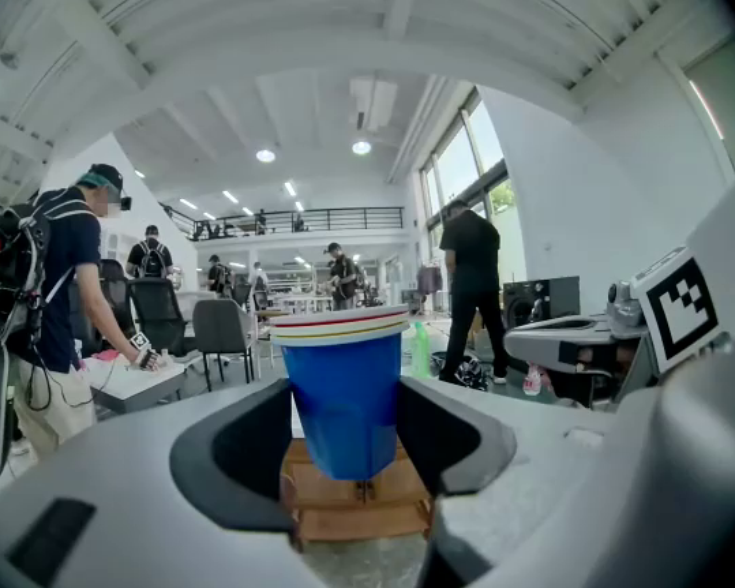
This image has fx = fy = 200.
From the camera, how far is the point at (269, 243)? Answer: 590.1 cm
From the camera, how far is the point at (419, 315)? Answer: 545.3 cm
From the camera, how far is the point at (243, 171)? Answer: 548.4 cm
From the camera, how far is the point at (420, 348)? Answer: 81.2 cm
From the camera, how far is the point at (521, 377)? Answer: 165.0 cm
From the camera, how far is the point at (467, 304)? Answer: 151.7 cm
